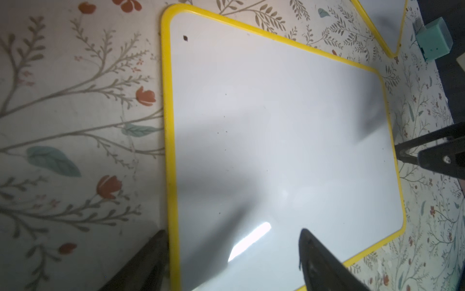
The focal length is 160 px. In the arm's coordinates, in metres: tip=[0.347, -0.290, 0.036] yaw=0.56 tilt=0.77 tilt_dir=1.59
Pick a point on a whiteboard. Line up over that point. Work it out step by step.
Whiteboard: at (276, 165)
Where the gripper would land: (219, 228)
Offset right in the image ~ 0.051 m
Offset up in the image ~ 0.041 m
Image right, in the arm's axes = (cos(yaw), sin(yaw)) = (cos(0.56), sin(0.56)) = (0.847, 0.531)
Image up, in the arm's axes = (-sin(yaw), cos(yaw)) = (-0.531, 0.847)
Move = offset right * image right + offset up * image up = 0.051 * (0.847, 0.531) + 0.041 * (-0.531, 0.847) = (0.021, 0.062) m
New position = tip + move = (0.347, -0.290) + (0.021, 0.062) = (0.368, -0.228) m
Distance to move = sqrt(0.021**2 + 0.062**2) = 0.065 m
Lined up already (within 0.02 m)? 0.065 >= 0.02, so no
